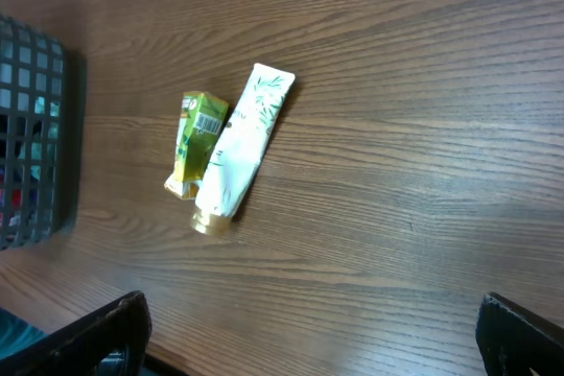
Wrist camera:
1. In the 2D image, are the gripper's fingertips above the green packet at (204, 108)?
no
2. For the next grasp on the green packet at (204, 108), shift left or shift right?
left
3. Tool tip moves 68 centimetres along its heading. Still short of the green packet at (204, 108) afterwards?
no
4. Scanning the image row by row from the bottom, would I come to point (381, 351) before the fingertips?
yes
